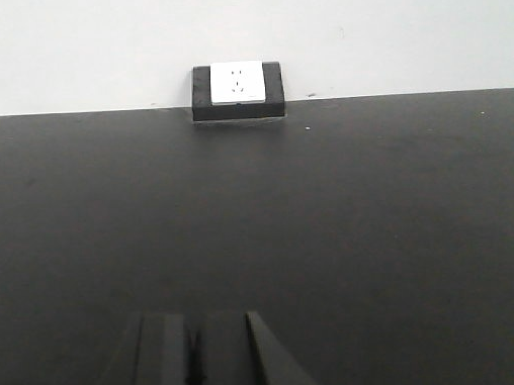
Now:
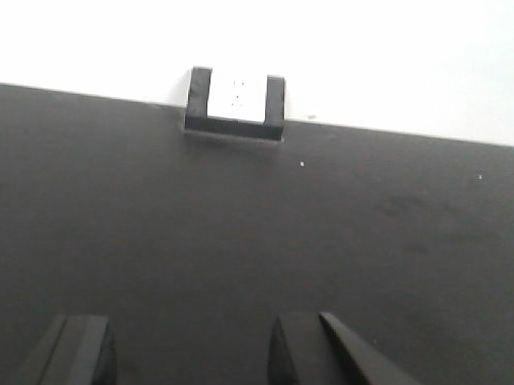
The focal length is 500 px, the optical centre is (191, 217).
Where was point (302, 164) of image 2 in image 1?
[308, 128]
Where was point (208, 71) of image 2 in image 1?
[207, 68]
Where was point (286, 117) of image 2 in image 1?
[287, 97]
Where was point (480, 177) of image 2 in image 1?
[482, 113]
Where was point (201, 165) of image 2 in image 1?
[213, 142]
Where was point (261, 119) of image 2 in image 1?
[262, 98]
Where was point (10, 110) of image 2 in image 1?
[34, 131]
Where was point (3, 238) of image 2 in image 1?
[40, 214]
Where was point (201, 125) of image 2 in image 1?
[209, 115]
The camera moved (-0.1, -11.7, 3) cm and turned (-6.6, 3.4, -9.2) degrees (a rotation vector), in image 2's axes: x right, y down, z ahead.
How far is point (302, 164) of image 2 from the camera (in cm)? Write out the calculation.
In image 1: (308, 128)
Lens distortion: small
Without the rotation = (308, 128) rotated by (6.6, -3.4, 9.2) degrees = (297, 87)
Shift in y = 87 - 164 = -77 px
Pixels from centre = 87 - 217 = -130 px
Depth = (focal length * move down - pixels from centre * move ahead) / shift = (500 * (-11.7) - (-130) * 3) / (-77) = (-5850 - (-390)) / (-77) = -5460 / (-77) = 70.9 cm
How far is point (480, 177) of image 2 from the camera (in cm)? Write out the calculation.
In image 1: (482, 113)
Lens distortion: small
Without the rotation = (482, 113) rotated by (6.6, -3.4, 9.2) degrees = (467, 102)
Shift in y = 102 - 177 = -75 px
Pixels from centre = 102 - 217 = -115 px
Depth = (focal length * move down - pixels from centre * move ahead) / shift = (500 * (-11.7) - (-115) * 3) / (-75) = (-5850 - (-345)) / (-75) = -5505 / (-75) = 73.4 cm
